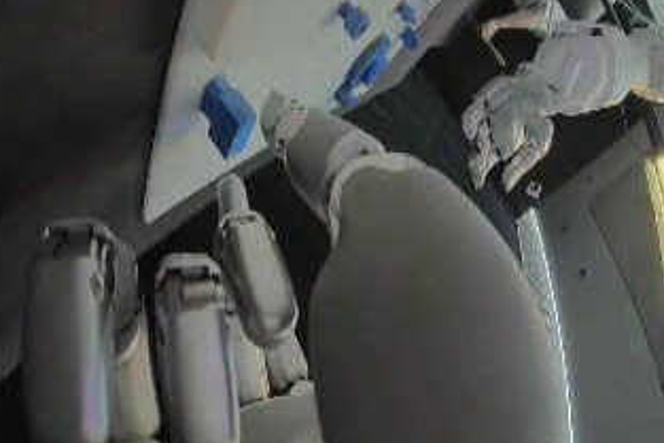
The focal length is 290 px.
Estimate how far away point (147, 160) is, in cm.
13.3
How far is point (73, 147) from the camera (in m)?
0.085
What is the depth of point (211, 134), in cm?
12.8
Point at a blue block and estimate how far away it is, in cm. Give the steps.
Pixel: (230, 119)
Endpoints: (209, 132), (243, 97)
Apparent size = √((243 - 209)² + (132 - 97)²) = 49 px
Real size ≈ 2.1 cm
Distance from the camera = focal length × real size / apparent size = 290 × 2.1 / 49 = 12.4 cm
